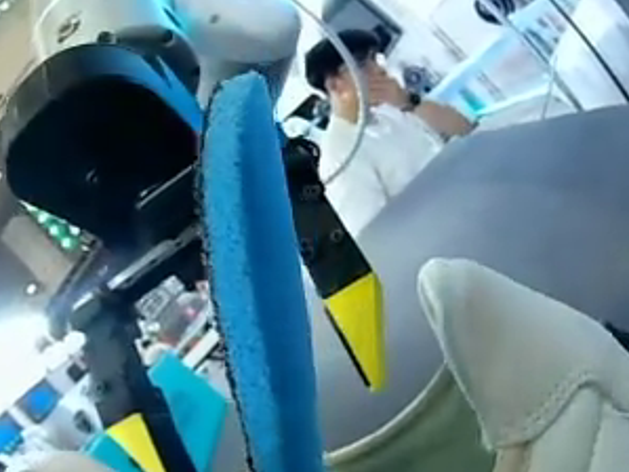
<question>How far away does the spot at pixel column 617, row 154 sit from the point where this was shot? [cm] Leave out the unit.</question>
<answer>31</answer>
<question>Depth-wise, the spot at pixel column 53, row 336 or the spot at pixel column 160, row 422: which comes first?</question>
<answer>spot at pixel column 160, row 422</answer>
<question>Compare the depth of the spot at pixel column 327, row 5 and the spot at pixel column 529, row 87. Which is farther?</question>
<answer>spot at pixel column 327, row 5</answer>
<question>Estimate how far from the lens the spot at pixel column 53, row 274 is. [cm] Leave out the unit.</question>
<answer>590</answer>
